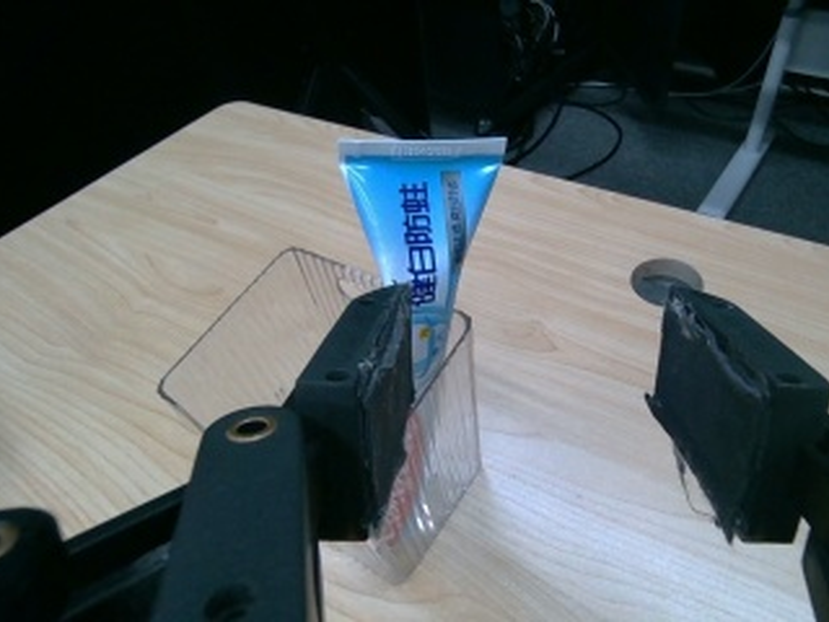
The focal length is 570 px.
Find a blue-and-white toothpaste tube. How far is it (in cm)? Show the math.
Pixel: (420, 182)
Edges: (422, 142), (426, 380)
Apparent size = √((426 − 422)² + (380 − 142)²) = 238 px
True size ≈ 8.7 cm
Depth = focal length × true size ÷ apparent size = 570 × 8.7 ÷ 238 = 20.8 cm
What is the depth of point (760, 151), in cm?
151.1
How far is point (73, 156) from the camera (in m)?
0.81
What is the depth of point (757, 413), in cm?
7.2
